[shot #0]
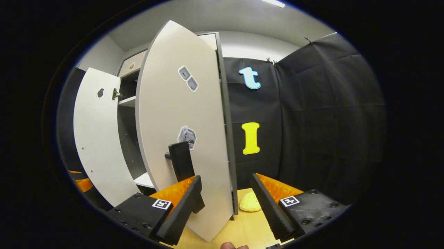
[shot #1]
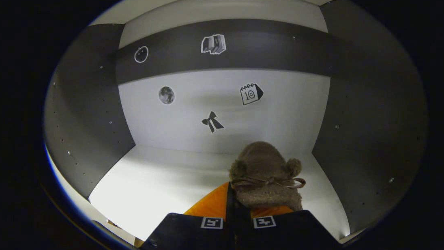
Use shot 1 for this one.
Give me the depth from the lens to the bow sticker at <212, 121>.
26.4 centimeters
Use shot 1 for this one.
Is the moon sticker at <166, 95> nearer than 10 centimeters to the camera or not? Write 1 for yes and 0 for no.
0
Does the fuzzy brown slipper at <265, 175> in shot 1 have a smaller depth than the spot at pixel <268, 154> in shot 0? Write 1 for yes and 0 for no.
1
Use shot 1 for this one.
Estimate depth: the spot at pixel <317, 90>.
19.9 centimeters
